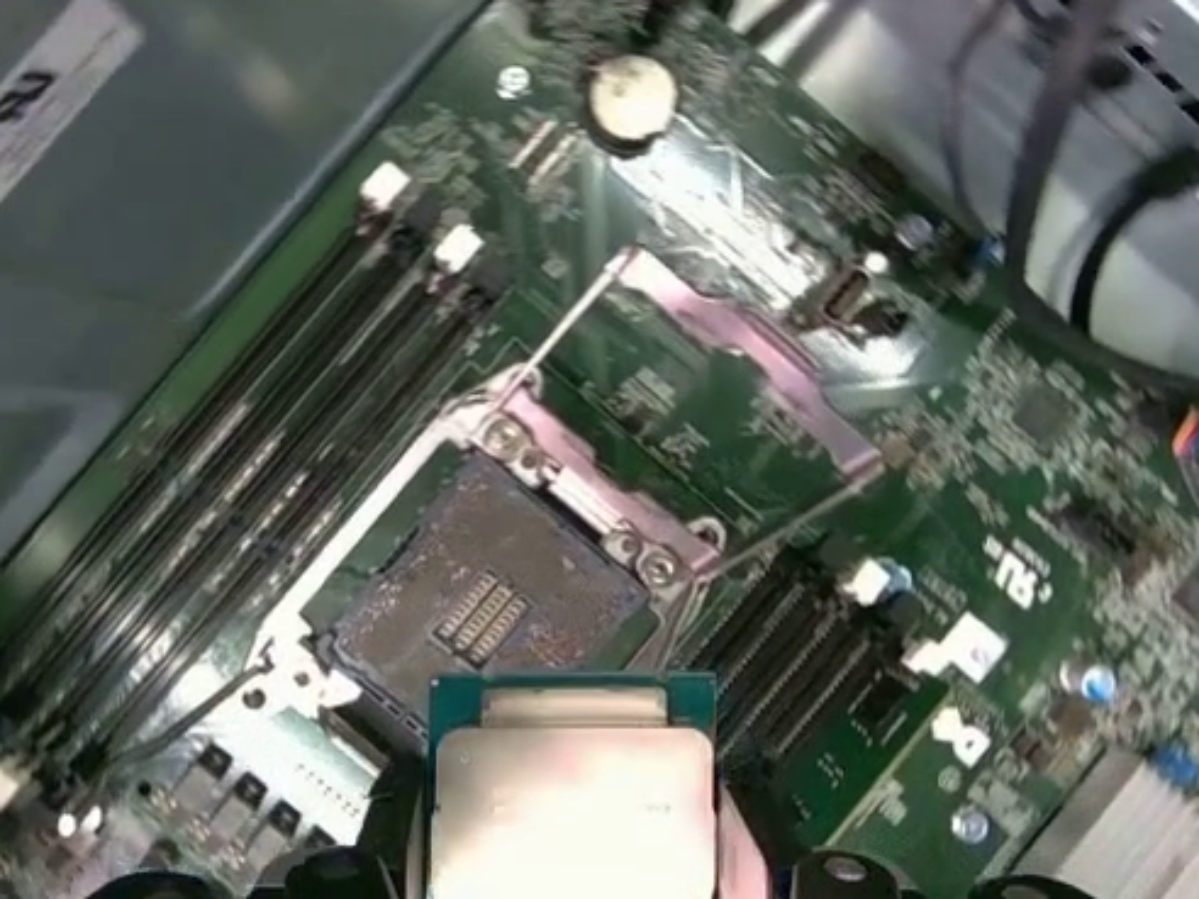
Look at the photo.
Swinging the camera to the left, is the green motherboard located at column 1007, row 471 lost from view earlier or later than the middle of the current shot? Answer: Earlier
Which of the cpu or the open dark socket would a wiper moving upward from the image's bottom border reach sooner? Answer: The cpu
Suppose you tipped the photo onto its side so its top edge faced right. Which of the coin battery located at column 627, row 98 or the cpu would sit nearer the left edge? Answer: The cpu
